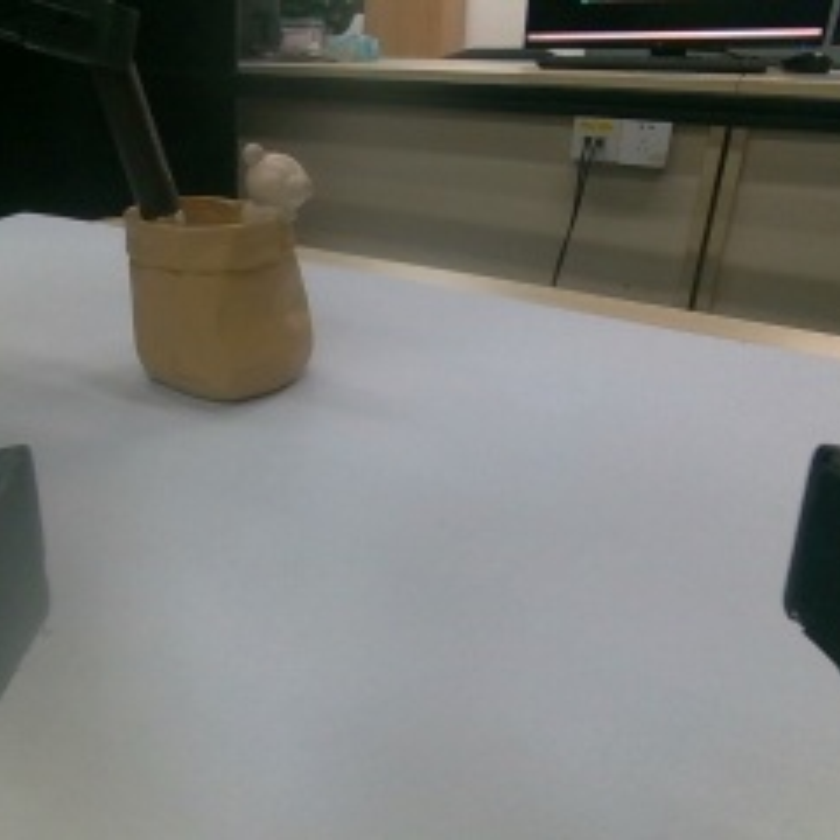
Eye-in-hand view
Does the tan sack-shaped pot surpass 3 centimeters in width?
yes

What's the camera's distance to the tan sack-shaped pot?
around 32.3 centimeters

